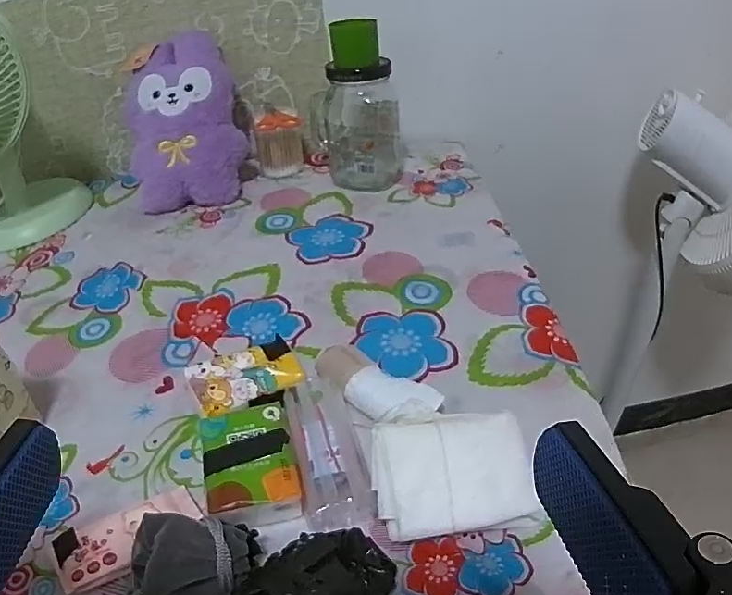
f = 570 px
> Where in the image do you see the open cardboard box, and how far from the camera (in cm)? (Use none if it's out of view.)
none
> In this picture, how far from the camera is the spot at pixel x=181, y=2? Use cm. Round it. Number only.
61
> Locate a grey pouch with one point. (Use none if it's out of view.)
x=191, y=560
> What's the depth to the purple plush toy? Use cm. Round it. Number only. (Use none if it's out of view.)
59
